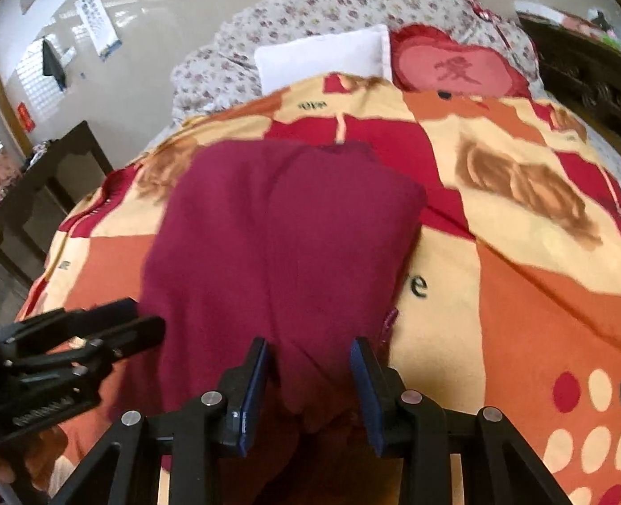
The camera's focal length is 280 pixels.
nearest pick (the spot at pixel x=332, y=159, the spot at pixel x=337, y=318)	spot at pixel x=337, y=318
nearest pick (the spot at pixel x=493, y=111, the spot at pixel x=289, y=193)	spot at pixel x=289, y=193
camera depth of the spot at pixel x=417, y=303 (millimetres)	181
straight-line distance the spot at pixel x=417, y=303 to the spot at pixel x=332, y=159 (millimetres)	118
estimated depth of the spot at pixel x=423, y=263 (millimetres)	197
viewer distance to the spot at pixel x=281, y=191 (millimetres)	182
